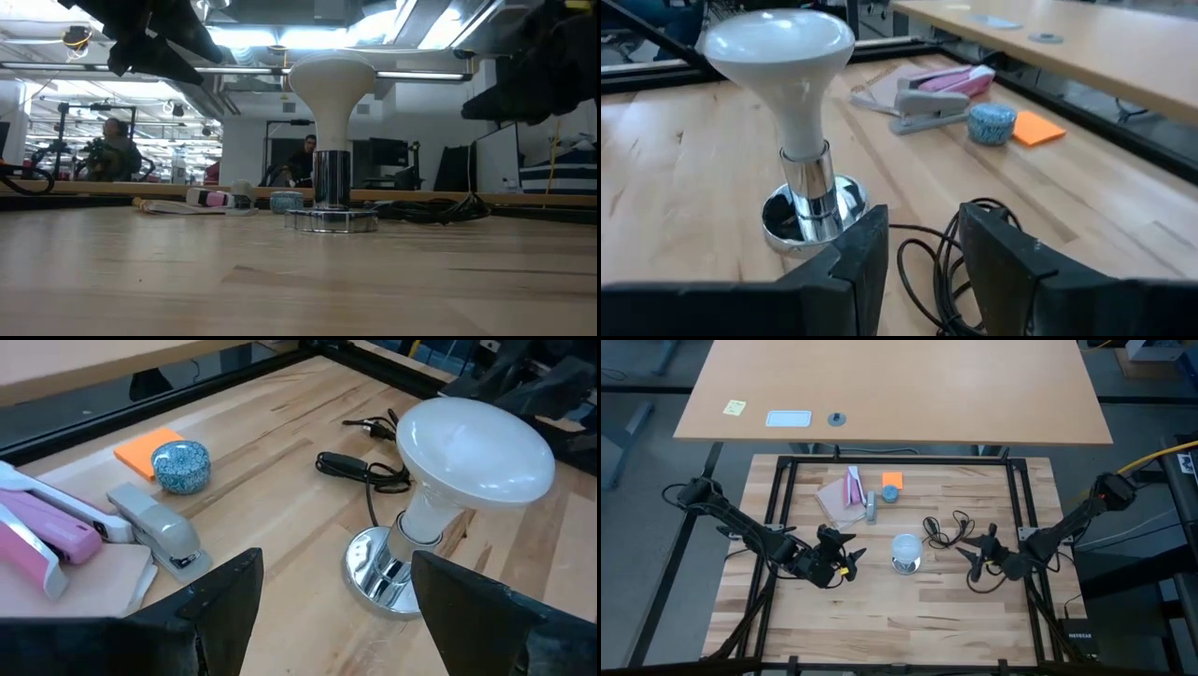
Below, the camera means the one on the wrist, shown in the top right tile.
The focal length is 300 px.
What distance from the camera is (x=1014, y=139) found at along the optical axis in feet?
1.349

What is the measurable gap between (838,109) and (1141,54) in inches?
22.81

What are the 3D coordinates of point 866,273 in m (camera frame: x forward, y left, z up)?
(0.066, 0.007, -0.022)

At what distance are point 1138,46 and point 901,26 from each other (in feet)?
5.375

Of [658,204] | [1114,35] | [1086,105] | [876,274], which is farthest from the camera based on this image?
[1114,35]

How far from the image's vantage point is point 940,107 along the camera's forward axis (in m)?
0.431

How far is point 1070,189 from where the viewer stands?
1.081ft

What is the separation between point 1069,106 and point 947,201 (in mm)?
293

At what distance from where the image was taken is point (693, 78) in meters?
0.563

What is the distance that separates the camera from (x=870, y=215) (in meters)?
0.094

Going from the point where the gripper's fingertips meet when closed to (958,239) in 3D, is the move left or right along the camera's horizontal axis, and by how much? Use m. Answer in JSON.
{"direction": "right", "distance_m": 0.042}

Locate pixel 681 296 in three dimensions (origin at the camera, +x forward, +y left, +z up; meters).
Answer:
(0.035, 0.025, -0.015)

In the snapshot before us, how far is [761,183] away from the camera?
1.099ft

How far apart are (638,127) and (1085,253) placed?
1.897 feet

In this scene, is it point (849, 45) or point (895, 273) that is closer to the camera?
point (849, 45)

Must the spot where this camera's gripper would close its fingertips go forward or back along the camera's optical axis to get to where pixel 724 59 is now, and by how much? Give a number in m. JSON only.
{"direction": "forward", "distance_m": 0.054}

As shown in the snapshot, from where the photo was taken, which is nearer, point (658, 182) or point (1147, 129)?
point (658, 182)

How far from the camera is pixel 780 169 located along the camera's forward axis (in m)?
0.357

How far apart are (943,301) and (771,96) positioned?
18.0 cm

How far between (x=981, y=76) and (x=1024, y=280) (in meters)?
0.502

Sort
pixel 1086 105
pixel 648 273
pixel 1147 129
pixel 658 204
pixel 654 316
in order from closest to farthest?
pixel 654 316 < pixel 648 273 < pixel 658 204 < pixel 1147 129 < pixel 1086 105

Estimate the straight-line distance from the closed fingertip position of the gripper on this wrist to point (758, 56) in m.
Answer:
0.130

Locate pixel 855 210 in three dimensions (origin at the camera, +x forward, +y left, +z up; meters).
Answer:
(0.281, 0.040, -0.038)

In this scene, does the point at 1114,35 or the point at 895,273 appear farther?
the point at 1114,35

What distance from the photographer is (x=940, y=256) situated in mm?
254

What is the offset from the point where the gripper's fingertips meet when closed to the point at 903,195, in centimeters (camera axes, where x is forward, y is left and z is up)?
(21.0, 0.6, -1.0)

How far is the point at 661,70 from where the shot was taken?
56.6cm
